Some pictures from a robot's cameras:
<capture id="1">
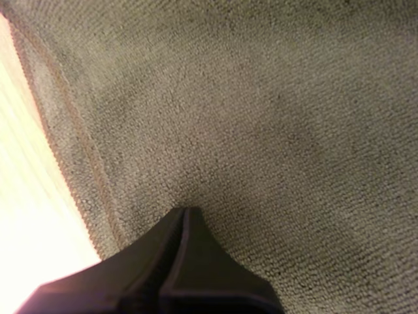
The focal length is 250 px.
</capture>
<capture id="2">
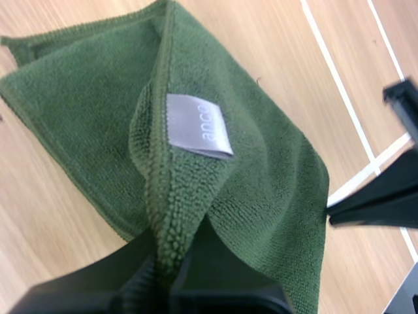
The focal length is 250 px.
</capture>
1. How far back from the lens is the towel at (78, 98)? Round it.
About 0.15 metres
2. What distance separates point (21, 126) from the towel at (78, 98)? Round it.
About 0.04 metres
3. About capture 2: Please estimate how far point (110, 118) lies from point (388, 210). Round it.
About 0.18 metres
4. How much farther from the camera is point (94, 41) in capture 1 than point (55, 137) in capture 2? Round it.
0.04 metres
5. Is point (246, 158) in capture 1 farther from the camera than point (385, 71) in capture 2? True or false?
False
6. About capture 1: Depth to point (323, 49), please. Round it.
About 0.16 metres
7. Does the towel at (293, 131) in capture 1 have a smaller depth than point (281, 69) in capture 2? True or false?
True
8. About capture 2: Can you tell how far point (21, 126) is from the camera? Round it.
About 0.15 metres
